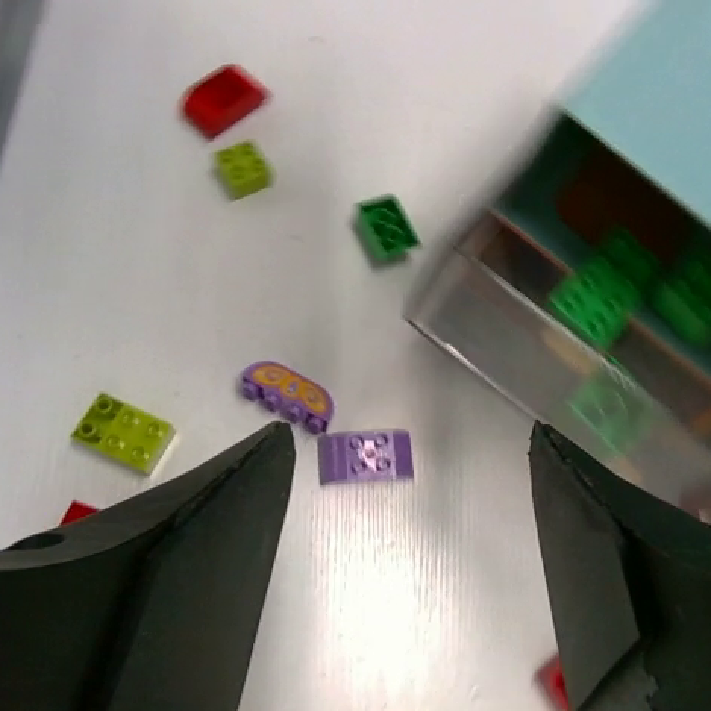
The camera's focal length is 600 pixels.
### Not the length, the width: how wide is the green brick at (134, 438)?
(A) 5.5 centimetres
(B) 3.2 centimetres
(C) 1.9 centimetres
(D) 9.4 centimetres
(B) 3.2 centimetres

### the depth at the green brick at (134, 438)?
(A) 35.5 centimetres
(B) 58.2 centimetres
(A) 35.5 centimetres

